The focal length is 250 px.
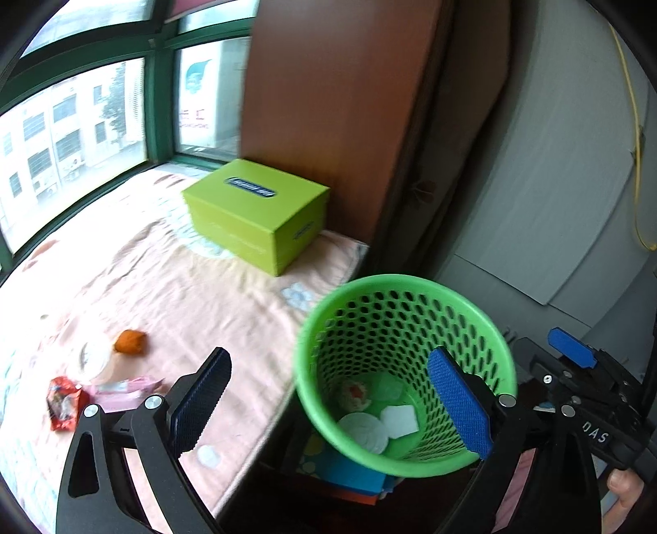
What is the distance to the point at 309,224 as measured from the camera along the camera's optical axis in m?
0.387

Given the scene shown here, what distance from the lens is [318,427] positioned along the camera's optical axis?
0.651ft

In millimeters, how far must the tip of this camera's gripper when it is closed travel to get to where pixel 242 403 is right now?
166

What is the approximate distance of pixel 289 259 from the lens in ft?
1.249

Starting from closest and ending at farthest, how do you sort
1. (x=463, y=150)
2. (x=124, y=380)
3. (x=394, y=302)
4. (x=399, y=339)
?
(x=124, y=380) → (x=394, y=302) → (x=399, y=339) → (x=463, y=150)

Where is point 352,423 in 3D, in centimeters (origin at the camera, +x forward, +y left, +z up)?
(39.2, -4.4, -25.3)

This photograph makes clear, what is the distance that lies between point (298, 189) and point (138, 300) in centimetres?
29.7

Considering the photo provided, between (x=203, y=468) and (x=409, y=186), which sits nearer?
(x=203, y=468)

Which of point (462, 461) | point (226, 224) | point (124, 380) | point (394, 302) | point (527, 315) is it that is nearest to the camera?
point (462, 461)

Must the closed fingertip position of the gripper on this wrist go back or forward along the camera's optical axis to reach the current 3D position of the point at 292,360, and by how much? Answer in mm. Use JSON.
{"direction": "forward", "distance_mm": 147}

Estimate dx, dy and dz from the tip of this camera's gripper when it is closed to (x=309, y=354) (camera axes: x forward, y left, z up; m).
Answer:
(0.131, 0.019, -0.045)

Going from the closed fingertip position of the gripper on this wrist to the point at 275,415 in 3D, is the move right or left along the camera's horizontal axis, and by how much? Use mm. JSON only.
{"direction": "left", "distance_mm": 53}

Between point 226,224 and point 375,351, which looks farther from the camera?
point 375,351

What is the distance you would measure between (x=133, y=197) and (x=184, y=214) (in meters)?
0.220

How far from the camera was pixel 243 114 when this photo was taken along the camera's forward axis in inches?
14.73

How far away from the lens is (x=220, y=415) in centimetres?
21.9

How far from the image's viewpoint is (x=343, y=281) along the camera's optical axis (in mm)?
378

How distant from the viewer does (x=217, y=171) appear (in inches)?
15.56

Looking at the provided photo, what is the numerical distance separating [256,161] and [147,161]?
0.534 metres

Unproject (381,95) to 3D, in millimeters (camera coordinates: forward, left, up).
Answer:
(281, -76, 260)

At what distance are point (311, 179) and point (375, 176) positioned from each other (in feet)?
0.371

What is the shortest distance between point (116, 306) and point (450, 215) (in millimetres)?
817

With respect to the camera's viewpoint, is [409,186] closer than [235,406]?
No

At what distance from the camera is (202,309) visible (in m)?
0.307

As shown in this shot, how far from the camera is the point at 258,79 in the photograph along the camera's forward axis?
12.62 inches

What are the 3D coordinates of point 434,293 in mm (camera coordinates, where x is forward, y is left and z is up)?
(348, -157, -20)

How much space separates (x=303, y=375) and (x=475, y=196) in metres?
0.573
